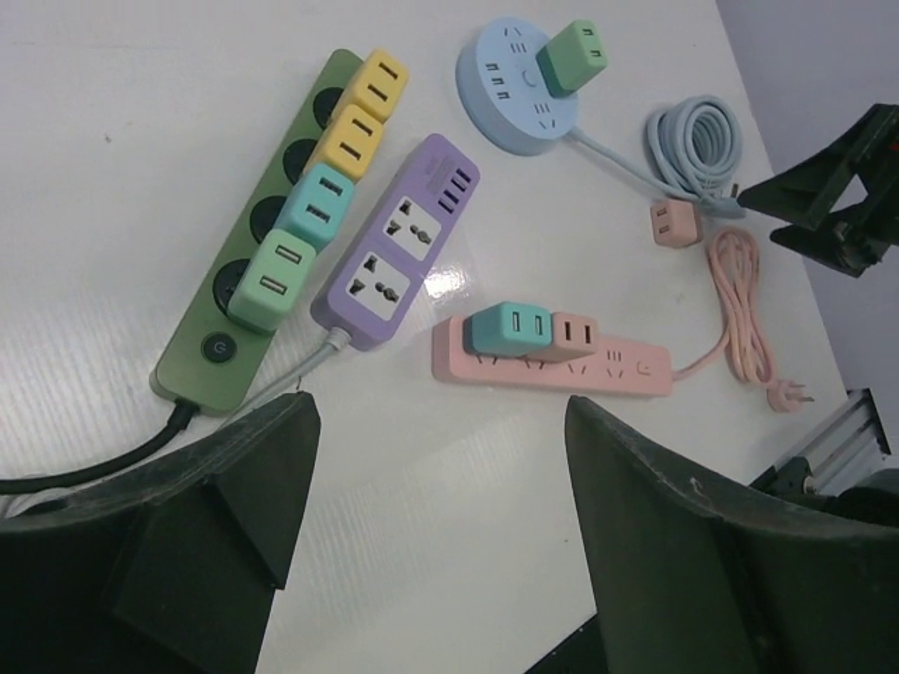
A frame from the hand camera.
In image coordinates where y increases downward, which object has the bigger y value: the teal plug at (507, 329) or the green plug at (572, 59)? Answer: the teal plug
If a banner gradually covered the image from the top down, which of the teal plug at (507, 329) or the green plug at (572, 59) would be hidden first? Answer: the green plug
On a round trip from its current spot to the green plug at (572, 59) and back, does the gripper's return leg head left in the camera view? Answer: yes
